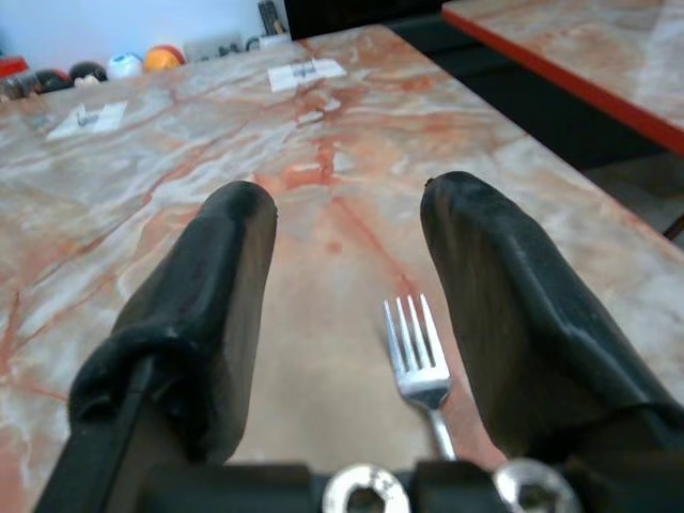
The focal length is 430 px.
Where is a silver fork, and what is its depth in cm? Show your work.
Location: (423, 384)
Opposite edges: (397, 385), (447, 373)
Size in the image = √((447 - 397)² + (385 - 373)²) = 51 px
Real size ≈ 2.2 cm
Distance = focal length × real size / size in the image = 430 × 2.2 / 51 = 18.5 cm
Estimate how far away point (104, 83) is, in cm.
72.5
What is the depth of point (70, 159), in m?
0.469
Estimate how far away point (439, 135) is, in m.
0.369
